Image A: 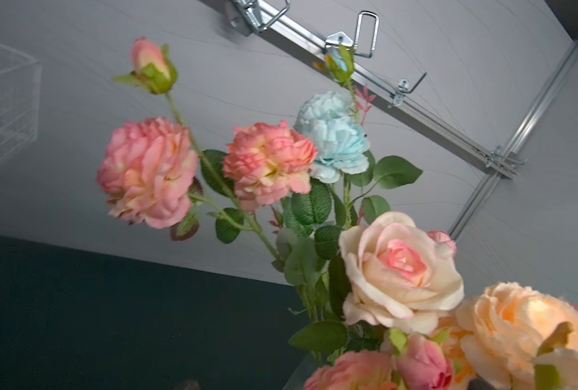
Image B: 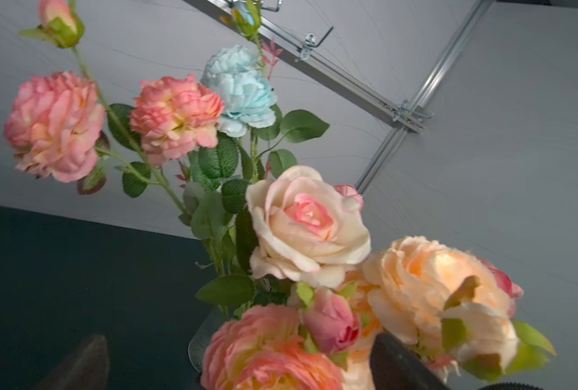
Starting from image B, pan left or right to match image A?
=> Left
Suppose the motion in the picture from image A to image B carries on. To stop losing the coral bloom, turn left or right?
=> Left
